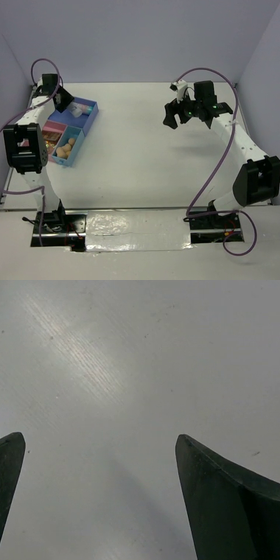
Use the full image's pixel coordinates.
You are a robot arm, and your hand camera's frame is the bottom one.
Judging by eye, the counter at (103, 318) is 33.7 centimetres from the camera.
The distance from the white worktop at (103, 340) to the counter at (103, 318) is 2.7 centimetres.
The 3D distance between the surface at (47, 314) and the surface at (77, 516) comes to 24.5 centimetres.
The surface at (26, 299) sits 33.8 centimetres from the camera.
The range from the camera to the surface at (216, 511) is 9.8 centimetres.
The white worktop at (103, 340) appears at a camera distance of 33.8 centimetres.
